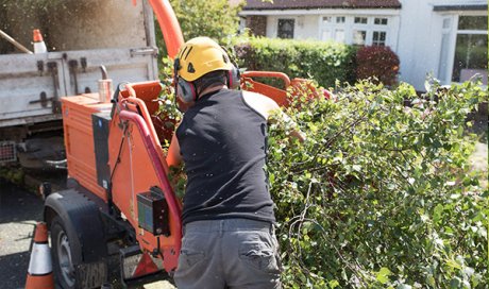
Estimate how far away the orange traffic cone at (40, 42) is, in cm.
591.4
